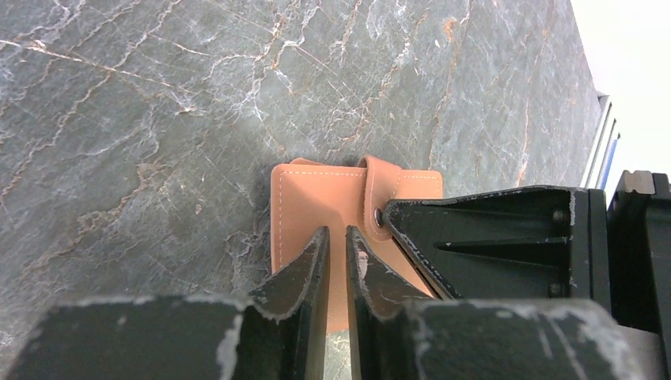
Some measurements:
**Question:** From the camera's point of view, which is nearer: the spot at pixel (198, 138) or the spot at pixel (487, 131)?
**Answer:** the spot at pixel (198, 138)

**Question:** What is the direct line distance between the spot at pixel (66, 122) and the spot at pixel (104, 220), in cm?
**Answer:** approximately 3.3 cm

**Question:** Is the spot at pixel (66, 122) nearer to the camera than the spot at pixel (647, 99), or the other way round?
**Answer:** the spot at pixel (66, 122)

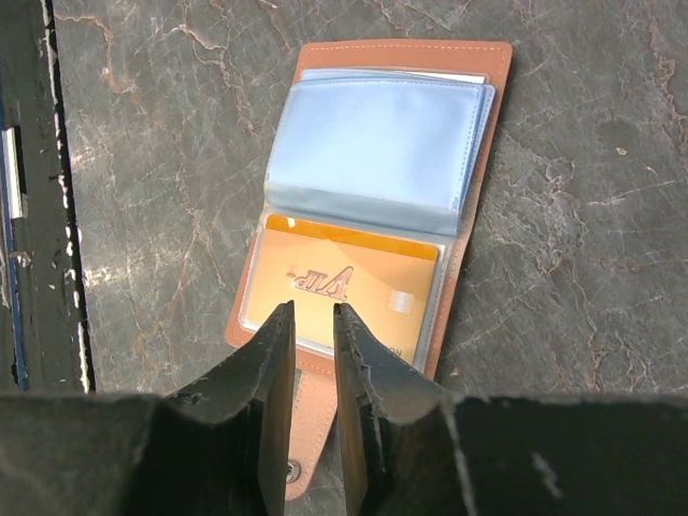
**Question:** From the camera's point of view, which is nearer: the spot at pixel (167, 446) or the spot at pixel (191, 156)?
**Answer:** the spot at pixel (167, 446)

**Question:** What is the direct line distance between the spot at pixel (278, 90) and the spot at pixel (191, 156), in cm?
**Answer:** approximately 6.4 cm

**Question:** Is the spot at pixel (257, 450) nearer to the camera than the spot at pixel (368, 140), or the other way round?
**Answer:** the spot at pixel (257, 450)

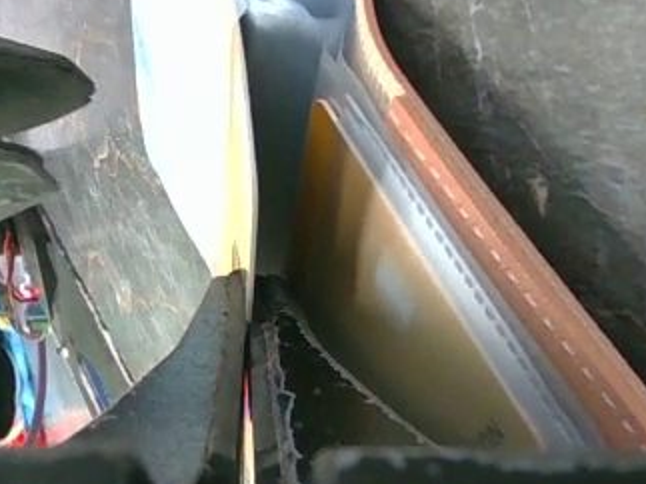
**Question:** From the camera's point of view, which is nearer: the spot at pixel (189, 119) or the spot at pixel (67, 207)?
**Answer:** the spot at pixel (189, 119)

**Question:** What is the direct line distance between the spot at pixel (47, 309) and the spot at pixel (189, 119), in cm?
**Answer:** approximately 40.5 cm

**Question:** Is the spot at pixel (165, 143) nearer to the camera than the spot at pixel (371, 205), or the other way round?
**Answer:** the spot at pixel (371, 205)

